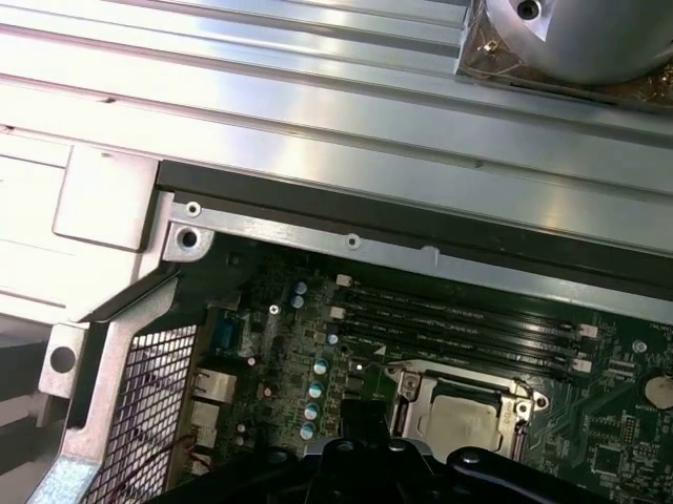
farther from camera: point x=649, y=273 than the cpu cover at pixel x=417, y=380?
nope
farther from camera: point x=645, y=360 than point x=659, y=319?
yep
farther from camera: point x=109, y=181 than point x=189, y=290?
nope
